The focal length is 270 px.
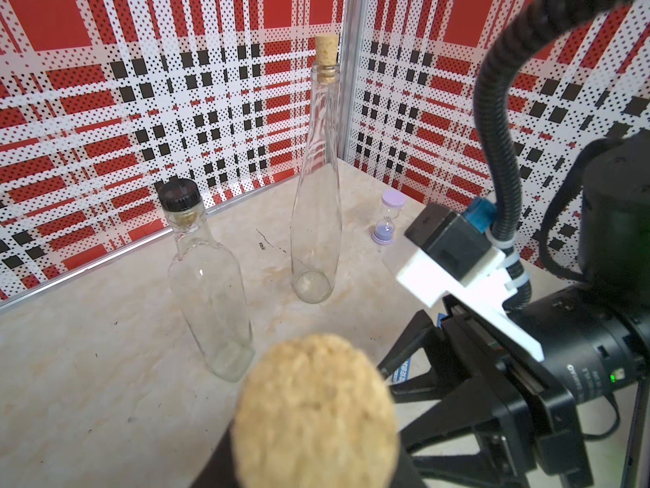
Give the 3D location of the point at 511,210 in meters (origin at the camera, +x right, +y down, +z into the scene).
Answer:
(0.090, -0.015, 0.139)

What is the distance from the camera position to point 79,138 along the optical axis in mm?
407

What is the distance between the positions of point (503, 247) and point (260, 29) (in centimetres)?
58.0

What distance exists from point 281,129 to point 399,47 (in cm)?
31.3

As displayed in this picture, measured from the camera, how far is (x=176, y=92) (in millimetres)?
475

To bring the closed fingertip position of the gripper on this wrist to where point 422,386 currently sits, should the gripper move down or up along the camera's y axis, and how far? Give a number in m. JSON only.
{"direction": "down", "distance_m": 0.052}

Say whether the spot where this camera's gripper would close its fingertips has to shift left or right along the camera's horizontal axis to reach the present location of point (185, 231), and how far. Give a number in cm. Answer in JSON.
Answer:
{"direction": "left", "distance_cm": 10.6}

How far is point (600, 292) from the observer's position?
0.173 meters

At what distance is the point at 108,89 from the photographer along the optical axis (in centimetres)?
40.1

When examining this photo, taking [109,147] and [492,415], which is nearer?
[492,415]

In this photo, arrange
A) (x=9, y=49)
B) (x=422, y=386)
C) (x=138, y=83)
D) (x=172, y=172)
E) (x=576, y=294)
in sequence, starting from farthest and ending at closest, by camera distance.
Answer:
1. (x=172, y=172)
2. (x=138, y=83)
3. (x=9, y=49)
4. (x=422, y=386)
5. (x=576, y=294)

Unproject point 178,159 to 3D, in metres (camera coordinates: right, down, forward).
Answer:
(-0.303, -0.163, 0.544)

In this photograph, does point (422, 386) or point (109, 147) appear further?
point (109, 147)

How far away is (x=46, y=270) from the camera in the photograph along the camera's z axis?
466mm

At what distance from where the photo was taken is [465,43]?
52.8 cm

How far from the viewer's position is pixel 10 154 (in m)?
0.359

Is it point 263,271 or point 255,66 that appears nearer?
point 263,271

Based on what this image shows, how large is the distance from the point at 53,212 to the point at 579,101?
0.878 meters

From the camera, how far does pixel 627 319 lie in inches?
6.35

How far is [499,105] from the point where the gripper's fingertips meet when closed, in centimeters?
11.5

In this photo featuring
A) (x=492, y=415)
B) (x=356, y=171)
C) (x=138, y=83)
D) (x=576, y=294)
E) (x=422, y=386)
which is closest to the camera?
(x=492, y=415)

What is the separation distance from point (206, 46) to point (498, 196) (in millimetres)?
542

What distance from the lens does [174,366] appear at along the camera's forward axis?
1.208 feet

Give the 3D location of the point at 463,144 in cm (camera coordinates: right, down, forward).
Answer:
(29.5, -20.1, 61.0)

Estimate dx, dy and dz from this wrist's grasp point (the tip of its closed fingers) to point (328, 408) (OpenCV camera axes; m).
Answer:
(0.007, -0.015, -0.034)

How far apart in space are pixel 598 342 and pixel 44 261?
0.717 metres

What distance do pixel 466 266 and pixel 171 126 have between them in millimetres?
554
